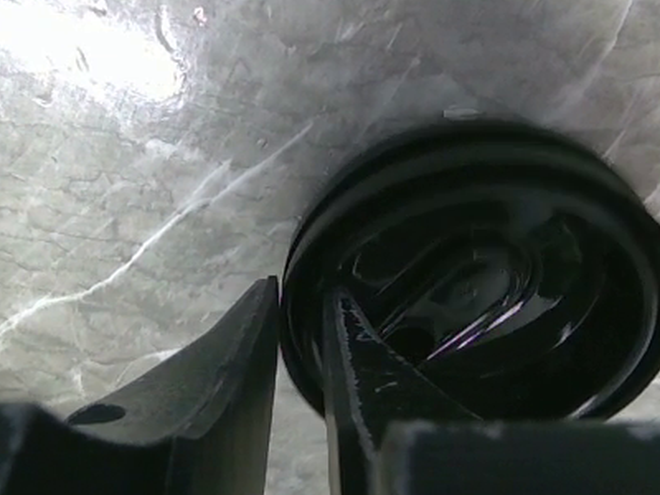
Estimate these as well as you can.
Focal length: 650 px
If I'm looking through this camera, how far away is the spot at pixel (35, 218) (centimetres)? Number only.
16.1
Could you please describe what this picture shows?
Two dark gripper fingers reach toward the rim of a glossy, round black object that looks like a cup lid, on a grey marble-patterned surface with white veins.
closer to camera: the spot at pixel (50, 165) or the spot at pixel (119, 317)?
spot at pixel (50, 165)
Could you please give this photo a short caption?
Gripper at a round black object
Give me the depth of the spot at pixel (609, 292). I need it in centimetres. Number only.
15.5
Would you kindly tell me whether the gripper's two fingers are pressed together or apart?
The two fingers are apart, with a gap between their tips.
What's the distance to the point at (510, 266) from the camera position (centimetres)? Number only.
15.9
